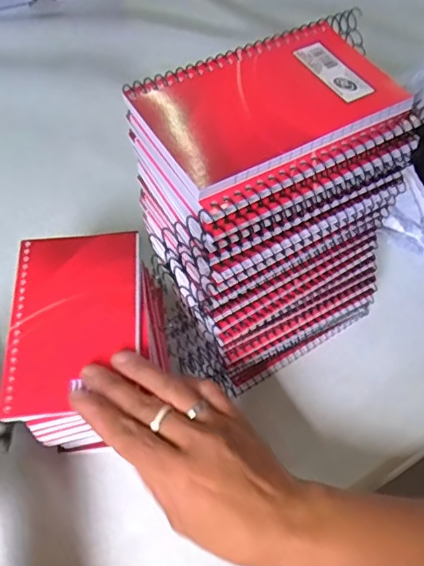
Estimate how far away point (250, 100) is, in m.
0.269
